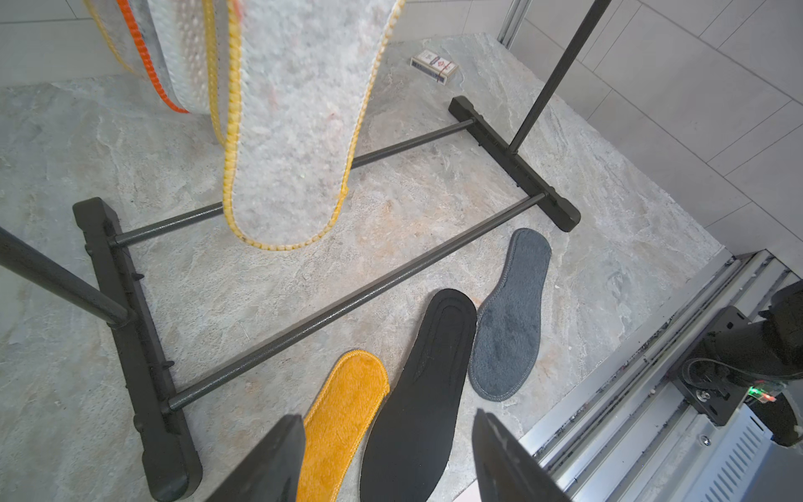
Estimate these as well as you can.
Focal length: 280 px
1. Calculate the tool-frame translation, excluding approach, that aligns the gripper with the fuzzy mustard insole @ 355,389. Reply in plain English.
It's 35 millimetres left and 148 millimetres down in the gripper's frame.
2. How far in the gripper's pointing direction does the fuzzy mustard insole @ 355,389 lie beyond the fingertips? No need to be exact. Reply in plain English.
I'd say 138 millimetres.
